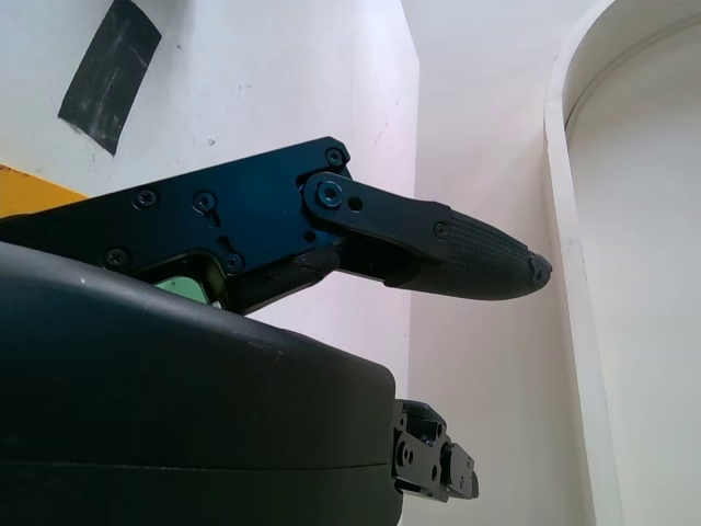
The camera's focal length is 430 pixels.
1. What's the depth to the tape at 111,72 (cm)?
21
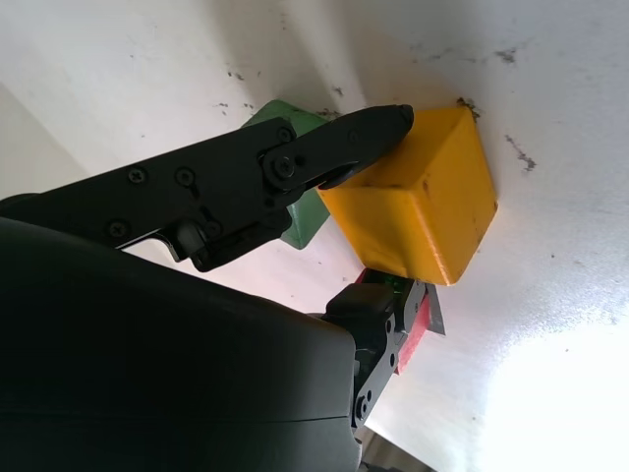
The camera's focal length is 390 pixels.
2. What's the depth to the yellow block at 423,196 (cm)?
12
